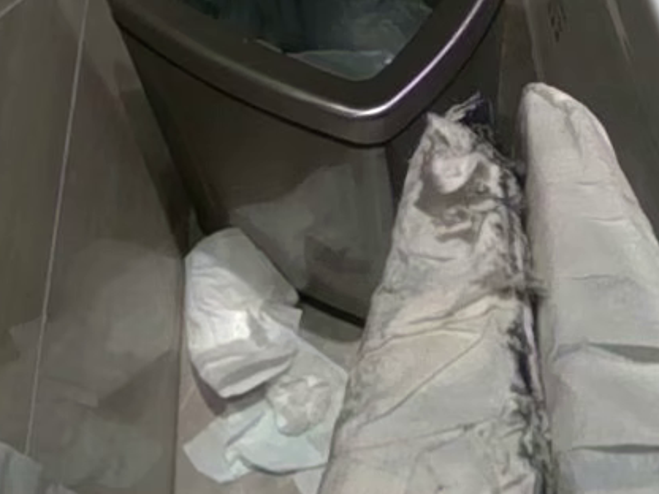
How far away from the viewer does the steel-rimmed bin at column 311, row 15 sit?
roughly 77.0 centimeters
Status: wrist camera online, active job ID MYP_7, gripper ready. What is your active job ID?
It's MYP_7.
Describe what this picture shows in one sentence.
My two pale, wrapped gripper fingers, one of them frayed, reach toward a dark bin with crumpled white paper lying on the floor beside it.
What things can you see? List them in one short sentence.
I see a bin with a shiny rim, crumpled white paper, a tiled surface and my two cloth-wrapped gripper fingers.
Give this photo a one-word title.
Litter
